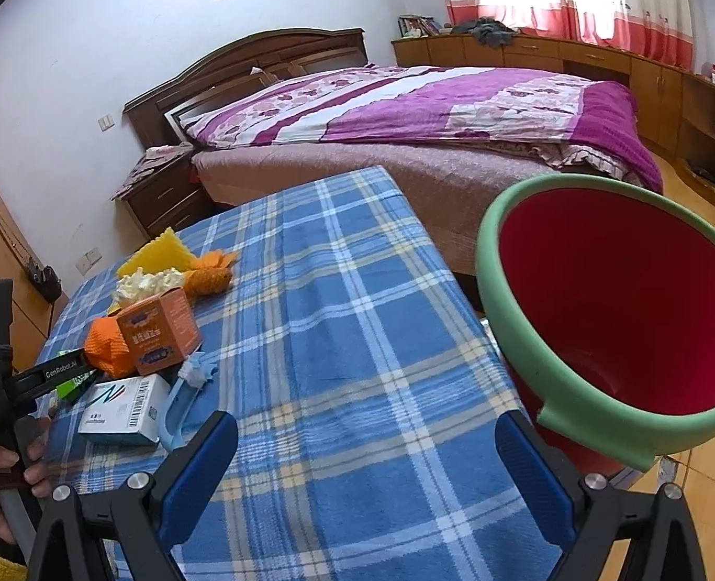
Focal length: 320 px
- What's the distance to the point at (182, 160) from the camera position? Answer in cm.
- ~146.3 centimeters.
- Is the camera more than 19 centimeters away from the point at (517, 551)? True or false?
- False.
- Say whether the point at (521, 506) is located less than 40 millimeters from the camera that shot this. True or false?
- False.
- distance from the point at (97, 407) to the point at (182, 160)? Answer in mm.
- ~1686 millimeters.
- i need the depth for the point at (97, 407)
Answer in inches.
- ~7.1 inches.
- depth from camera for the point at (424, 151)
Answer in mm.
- ~691 millimeters.
